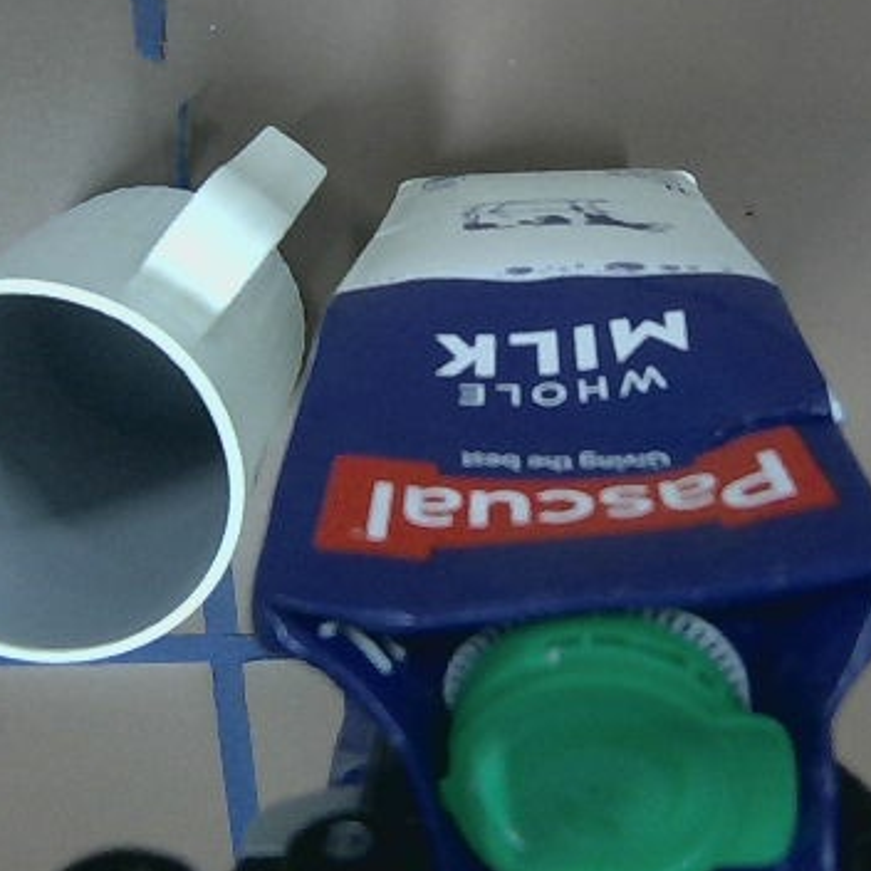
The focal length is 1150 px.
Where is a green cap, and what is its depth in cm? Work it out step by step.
Location: (614, 775)
Endpoints: (451, 759), (793, 759)
Size in pixels = 793 - 451 = 342 px
Real size ≈ 3.4 cm
Depth = focal length * real size / size in pixels = 1150 * 3.4 / 342 = 11.4 cm
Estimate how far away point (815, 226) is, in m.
0.304
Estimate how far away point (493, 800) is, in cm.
11.0
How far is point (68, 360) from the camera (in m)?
0.311
